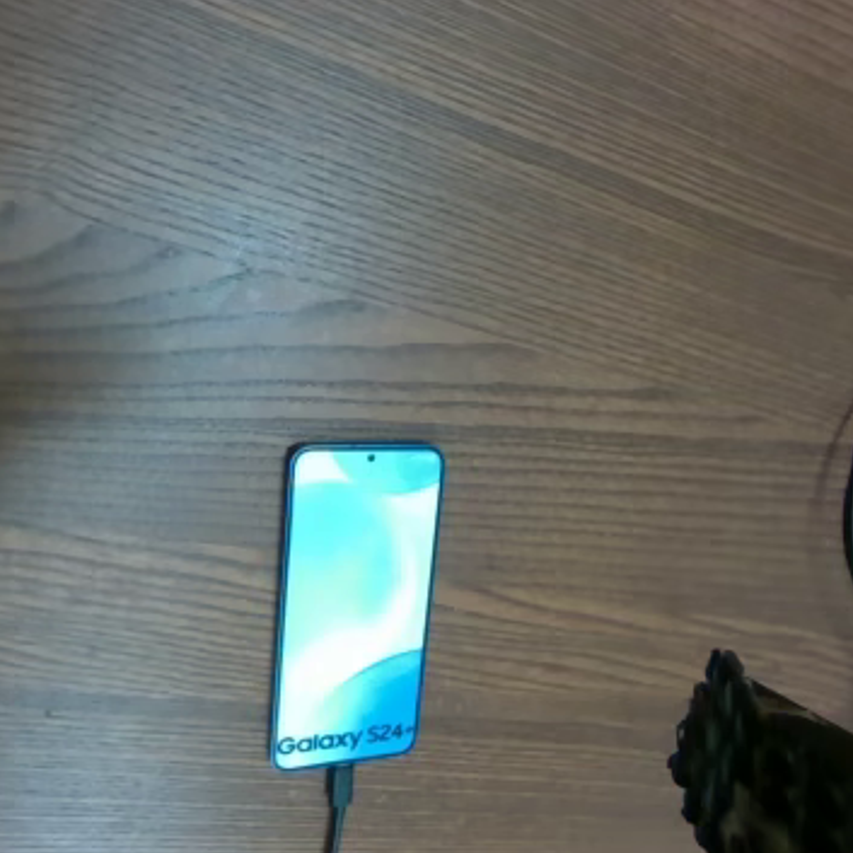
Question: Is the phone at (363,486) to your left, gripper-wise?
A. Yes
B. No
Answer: B

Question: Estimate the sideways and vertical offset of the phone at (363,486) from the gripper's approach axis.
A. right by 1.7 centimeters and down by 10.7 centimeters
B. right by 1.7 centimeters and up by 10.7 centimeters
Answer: A

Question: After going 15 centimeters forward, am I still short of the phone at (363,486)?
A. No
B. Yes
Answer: B

